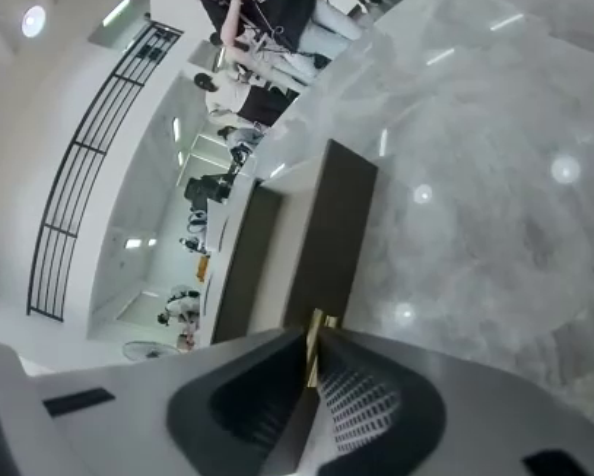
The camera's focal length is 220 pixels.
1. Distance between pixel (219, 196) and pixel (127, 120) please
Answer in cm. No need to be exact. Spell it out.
Two hundred thirty-five centimetres
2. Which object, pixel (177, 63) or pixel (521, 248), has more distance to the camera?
Pixel (177, 63)
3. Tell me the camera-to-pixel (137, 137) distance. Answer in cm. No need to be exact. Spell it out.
Three hundred thirteen centimetres
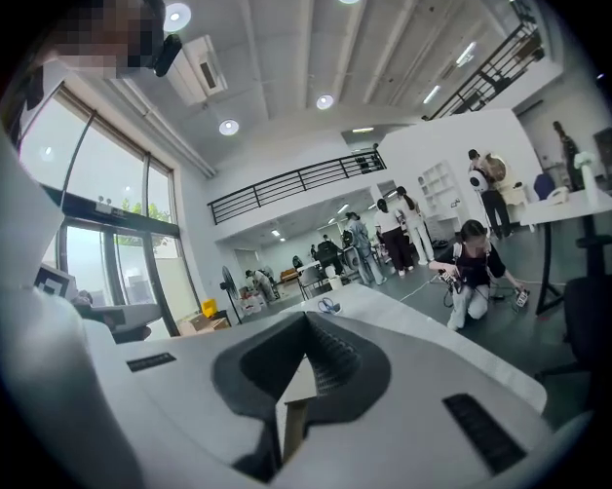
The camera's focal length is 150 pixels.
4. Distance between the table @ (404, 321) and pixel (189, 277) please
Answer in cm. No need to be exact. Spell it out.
Three hundred seventy-six centimetres
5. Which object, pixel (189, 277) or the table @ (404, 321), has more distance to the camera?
Pixel (189, 277)
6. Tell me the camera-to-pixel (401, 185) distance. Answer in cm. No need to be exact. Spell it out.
Three hundred eighty-three centimetres
